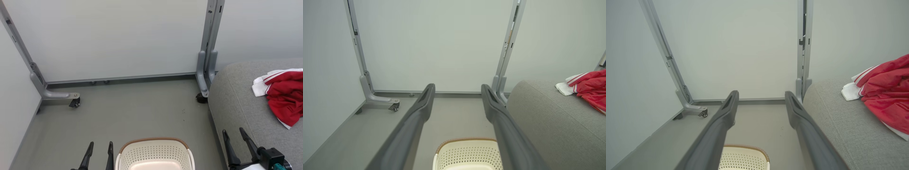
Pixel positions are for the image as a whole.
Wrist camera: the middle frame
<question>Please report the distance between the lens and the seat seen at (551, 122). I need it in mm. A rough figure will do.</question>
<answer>444 millimeters</answer>
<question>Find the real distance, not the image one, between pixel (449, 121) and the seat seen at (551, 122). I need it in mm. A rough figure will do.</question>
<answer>537 millimeters</answer>
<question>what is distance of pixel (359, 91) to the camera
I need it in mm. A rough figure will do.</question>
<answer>680 millimeters</answer>
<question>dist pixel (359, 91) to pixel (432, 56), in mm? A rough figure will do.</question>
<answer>500 millimeters</answer>
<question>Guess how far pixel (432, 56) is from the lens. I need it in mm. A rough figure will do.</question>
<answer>809 millimeters</answer>
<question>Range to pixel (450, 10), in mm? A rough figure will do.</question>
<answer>696 millimeters</answer>
